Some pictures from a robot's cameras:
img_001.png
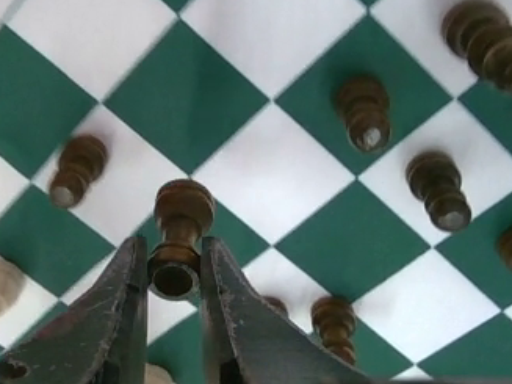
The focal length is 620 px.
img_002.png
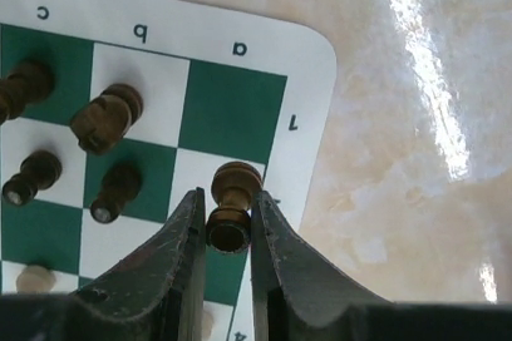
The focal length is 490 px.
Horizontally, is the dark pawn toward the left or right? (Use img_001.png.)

right

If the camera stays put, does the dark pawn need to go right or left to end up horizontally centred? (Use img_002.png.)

right

